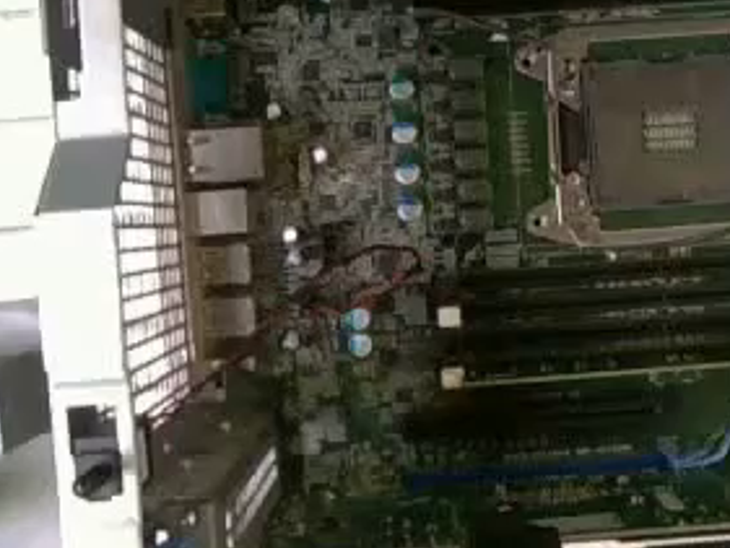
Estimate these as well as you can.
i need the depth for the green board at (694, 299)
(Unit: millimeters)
348mm
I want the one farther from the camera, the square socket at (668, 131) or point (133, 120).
The square socket at (668, 131)
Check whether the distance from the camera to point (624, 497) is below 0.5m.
Yes
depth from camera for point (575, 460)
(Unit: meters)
0.355m
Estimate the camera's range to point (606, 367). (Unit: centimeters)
35.1cm
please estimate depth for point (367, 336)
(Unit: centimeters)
35.5cm
